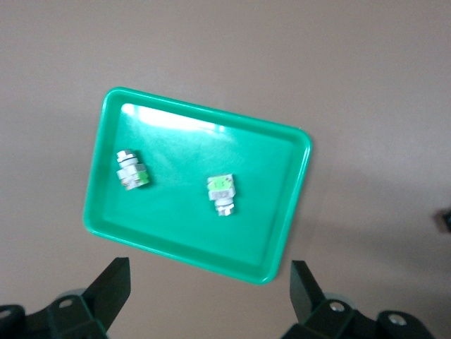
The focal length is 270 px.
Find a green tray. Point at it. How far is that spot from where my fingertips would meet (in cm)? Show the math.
Where the fingertips would meet: pixel (210, 275), depth ~ 16.4 cm
Green tray: pixel (187, 143), depth ~ 45.3 cm
Ahead = object depth - fingertip depth = 45.3 - 16.4 = 28.9 cm
Right of the fingertips ~ -5.7 cm
Down from the fingertips ~ -11.1 cm
Distance = sqrt(ahead**2 + right**2 + down**2) = sqrt(28.9**2 + (-5.7)**2 + (-11.1)**2) = 31.5 cm
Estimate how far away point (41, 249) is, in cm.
51.0
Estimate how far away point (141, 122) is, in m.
0.459
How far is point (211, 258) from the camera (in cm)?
45.8
